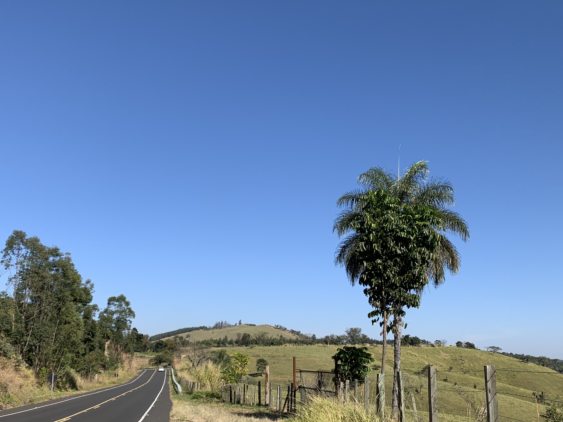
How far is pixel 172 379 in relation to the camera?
64.2 metres

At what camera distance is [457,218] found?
23.6m

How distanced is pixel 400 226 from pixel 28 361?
130ft

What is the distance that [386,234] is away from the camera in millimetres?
18141

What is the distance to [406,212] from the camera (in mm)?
18652

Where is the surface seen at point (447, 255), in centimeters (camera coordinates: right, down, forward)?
(803, 222, 2387)

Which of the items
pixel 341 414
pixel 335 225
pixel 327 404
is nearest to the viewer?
pixel 341 414

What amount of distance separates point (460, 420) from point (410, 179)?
10412 mm

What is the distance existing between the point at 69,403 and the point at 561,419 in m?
25.7

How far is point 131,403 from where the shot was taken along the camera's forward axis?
30.4 metres

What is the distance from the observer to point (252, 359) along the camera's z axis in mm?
77936

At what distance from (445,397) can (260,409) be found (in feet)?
56.7

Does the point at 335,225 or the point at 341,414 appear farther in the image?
the point at 335,225

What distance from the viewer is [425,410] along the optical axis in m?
28.3

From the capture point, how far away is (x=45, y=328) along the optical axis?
43842 mm

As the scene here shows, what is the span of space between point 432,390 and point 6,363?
3224cm

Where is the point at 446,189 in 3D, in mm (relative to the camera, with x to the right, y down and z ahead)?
(7577, -946, 22851)

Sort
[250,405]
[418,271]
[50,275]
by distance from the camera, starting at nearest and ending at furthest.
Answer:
1. [418,271]
2. [250,405]
3. [50,275]

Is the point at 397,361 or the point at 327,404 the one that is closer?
the point at 327,404

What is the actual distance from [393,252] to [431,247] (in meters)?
1.66

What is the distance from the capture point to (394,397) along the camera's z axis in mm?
15889

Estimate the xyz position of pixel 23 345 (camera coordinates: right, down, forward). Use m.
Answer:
(-23.07, 12.05, 42.36)
